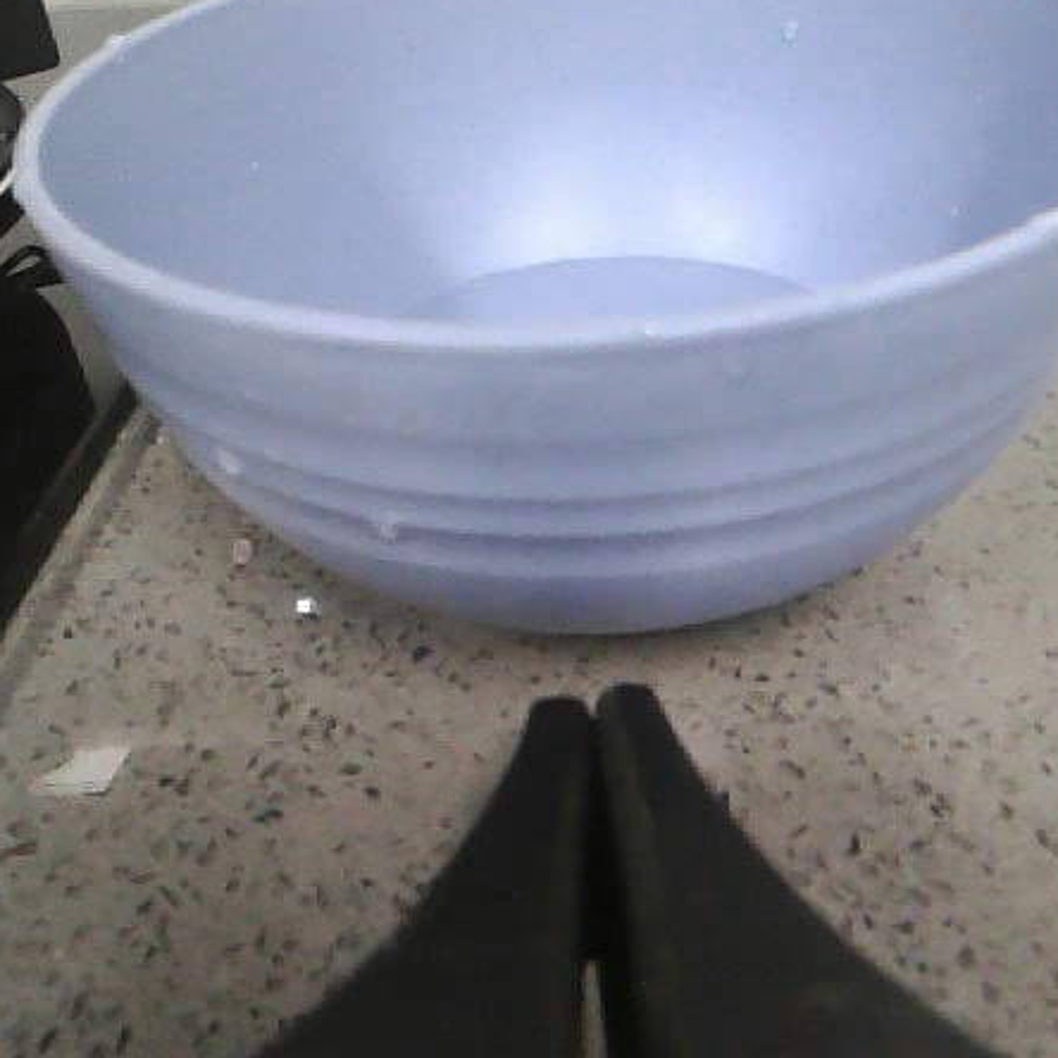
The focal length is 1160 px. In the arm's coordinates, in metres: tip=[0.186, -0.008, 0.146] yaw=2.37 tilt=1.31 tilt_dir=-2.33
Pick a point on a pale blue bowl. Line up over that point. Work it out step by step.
Pale blue bowl: at (589, 299)
Going straight down, the gripper lands at: (622, 953)
Error right in the image ~ -0.001 m
Error up in the image ~ 0.132 m
Image right, in the arm's axes = (cos(yaw), sin(yaw)) = (cos(2.37), sin(2.37)) = (-0.717, 0.697)
Image up, in the arm's axes = (-sin(yaw), cos(yaw)) = (-0.697, -0.717)
Move = error right * image right + error up * image up = -0.001 * (-0.717, 0.697) + 0.132 * (-0.697, -0.717) = (-0.091, -0.095) m
Target = tip + move = (0.186, -0.008) + (-0.091, -0.095) = (0.095, -0.103) m
Distance to move = sqrt((-0.091)**2 + (-0.095)**2) = 0.132 m
Lined up to begin with (within 0.02 m)? 0.132 >= 0.02, so no
